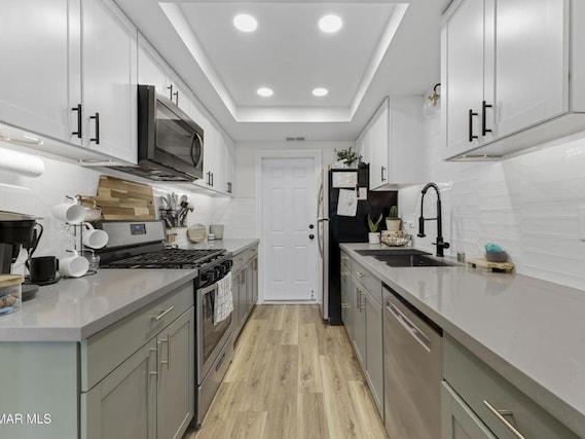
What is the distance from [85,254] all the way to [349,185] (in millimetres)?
2460

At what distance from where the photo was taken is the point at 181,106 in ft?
8.07

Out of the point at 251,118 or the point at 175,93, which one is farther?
the point at 251,118

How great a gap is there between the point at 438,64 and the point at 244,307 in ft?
8.95

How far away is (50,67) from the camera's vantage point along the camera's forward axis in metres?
1.23

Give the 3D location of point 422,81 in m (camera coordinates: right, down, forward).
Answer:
(1.02, -1.08, 2.41)

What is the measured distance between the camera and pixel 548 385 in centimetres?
52

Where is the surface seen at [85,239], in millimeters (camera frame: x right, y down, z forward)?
(-1059, 101, 1655)

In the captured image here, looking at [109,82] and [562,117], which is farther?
[109,82]

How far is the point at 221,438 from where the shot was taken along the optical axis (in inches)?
67.1

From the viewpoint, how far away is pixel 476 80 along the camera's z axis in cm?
131

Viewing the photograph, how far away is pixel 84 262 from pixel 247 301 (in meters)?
2.06

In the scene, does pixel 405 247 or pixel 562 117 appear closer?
pixel 562 117

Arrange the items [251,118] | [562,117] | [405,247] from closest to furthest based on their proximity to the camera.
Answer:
1. [562,117]
2. [405,247]
3. [251,118]

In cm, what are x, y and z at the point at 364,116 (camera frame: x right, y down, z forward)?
(78, -111, 333)

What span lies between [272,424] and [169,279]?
1077 millimetres

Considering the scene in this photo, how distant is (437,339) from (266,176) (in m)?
3.65

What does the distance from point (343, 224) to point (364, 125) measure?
1.23 meters

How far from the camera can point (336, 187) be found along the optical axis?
3.40m

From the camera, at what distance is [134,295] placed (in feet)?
3.79

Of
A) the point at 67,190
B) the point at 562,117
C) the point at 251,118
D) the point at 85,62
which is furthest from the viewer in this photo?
the point at 251,118

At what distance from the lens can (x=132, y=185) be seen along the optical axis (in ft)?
7.47

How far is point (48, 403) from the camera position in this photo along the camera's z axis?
0.89 m
